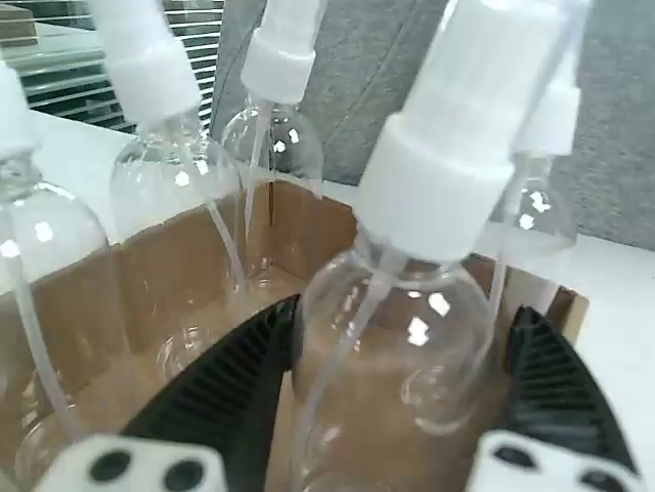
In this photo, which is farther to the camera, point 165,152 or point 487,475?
point 165,152

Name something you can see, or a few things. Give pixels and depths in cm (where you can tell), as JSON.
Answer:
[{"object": "near-corner bottle", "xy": [400, 349], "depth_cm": 10.3}, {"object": "box wall", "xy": [154, 268]}]

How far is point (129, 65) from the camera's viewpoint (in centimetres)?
13.7

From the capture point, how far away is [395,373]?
0.342 ft

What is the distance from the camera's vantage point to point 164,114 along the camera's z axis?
5.84 inches

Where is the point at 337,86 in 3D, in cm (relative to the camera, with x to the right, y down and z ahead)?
(0.0, -13.2, 38.3)

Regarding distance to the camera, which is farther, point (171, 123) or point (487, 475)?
point (171, 123)

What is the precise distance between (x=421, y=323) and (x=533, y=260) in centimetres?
6.0

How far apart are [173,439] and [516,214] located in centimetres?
11.1

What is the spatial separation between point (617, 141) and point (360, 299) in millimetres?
296

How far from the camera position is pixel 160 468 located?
0.240ft

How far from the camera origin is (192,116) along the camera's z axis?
0.522ft

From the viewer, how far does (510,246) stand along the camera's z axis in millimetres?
143

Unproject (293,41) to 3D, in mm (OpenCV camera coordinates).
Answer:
(-16, -73, 165)

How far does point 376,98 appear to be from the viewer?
1.248ft

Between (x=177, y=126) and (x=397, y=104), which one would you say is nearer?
(x=177, y=126)

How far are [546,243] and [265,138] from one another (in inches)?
4.55

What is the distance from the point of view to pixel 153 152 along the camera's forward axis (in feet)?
0.515
